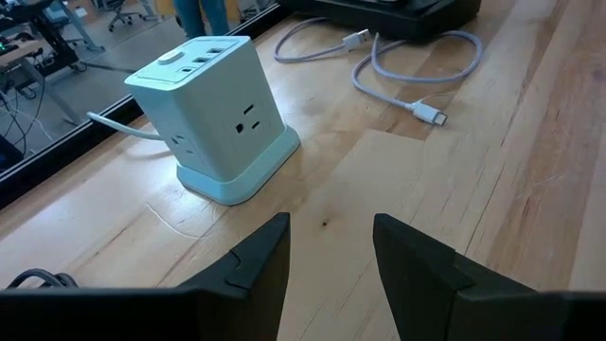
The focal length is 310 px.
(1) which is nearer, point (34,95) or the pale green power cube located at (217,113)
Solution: the pale green power cube located at (217,113)
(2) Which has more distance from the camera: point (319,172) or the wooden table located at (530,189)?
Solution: point (319,172)
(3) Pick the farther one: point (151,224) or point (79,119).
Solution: point (79,119)
